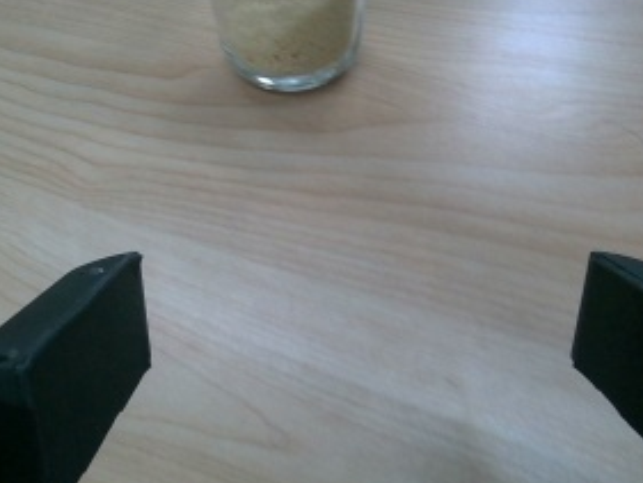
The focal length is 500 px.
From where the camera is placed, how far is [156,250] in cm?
16.8

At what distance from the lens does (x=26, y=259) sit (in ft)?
0.55

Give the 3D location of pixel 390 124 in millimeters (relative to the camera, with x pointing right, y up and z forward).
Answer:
(27, 46, 198)

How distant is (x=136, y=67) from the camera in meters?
0.22

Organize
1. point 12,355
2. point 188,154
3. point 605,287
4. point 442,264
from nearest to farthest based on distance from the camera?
point 12,355, point 605,287, point 442,264, point 188,154

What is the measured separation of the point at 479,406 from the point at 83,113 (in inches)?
7.40

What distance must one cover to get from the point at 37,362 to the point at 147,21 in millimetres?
224

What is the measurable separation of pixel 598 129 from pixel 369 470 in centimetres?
15.4

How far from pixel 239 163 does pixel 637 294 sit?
5.58 inches

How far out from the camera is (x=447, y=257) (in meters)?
0.16

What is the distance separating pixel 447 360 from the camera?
14.4 cm

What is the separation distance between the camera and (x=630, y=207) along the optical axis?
172 millimetres

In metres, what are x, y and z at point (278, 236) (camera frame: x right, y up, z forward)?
(-0.015, 0.002, 0.170)

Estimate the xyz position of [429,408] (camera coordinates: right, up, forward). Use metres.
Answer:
(0.030, -0.046, 0.137)

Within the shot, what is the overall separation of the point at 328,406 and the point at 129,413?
5.6cm

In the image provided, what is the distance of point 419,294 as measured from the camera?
0.16m

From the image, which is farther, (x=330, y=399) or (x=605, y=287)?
(x=330, y=399)

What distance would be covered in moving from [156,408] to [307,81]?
13.3cm

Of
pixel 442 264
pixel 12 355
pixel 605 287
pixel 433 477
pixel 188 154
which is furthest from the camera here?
pixel 188 154

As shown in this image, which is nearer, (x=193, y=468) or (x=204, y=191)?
(x=193, y=468)

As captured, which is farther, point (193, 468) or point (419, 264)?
point (419, 264)

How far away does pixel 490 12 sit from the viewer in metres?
0.24

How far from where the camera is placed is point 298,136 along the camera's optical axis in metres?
0.20
